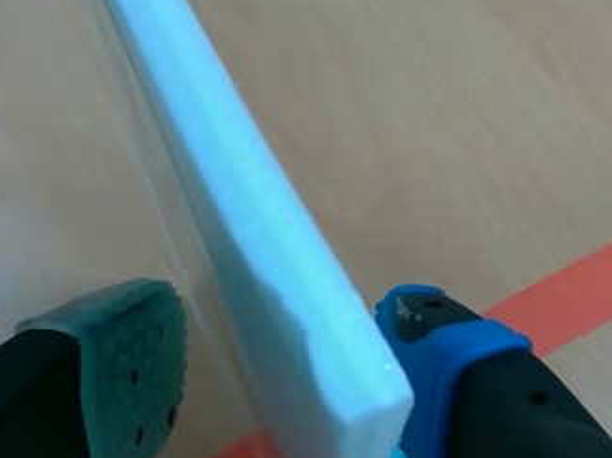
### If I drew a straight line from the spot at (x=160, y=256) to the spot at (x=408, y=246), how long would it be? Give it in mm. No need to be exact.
My estimate is 76mm.

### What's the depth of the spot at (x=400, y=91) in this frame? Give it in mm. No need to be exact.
259mm.

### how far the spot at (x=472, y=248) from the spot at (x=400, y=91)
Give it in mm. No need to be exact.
67mm

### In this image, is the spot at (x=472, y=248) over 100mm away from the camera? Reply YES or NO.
YES

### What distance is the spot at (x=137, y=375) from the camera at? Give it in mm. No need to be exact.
That's 102mm.

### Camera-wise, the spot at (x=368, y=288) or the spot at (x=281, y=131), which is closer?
Going with the spot at (x=368, y=288).

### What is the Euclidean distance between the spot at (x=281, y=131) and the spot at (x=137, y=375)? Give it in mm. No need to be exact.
162mm

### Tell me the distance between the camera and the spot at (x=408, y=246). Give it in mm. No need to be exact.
Around 226mm.

